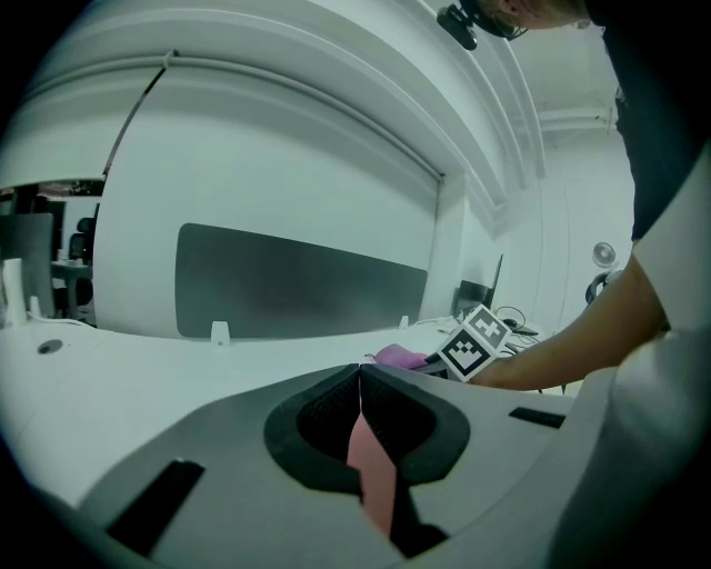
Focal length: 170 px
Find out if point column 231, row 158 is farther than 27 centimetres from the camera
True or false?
true

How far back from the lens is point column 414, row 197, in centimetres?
95.5 centimetres

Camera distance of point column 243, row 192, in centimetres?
47.6 centimetres

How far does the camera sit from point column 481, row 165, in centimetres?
100.7 centimetres

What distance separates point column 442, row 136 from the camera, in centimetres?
73.8 centimetres

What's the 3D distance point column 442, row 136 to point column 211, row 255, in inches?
48.4 inches

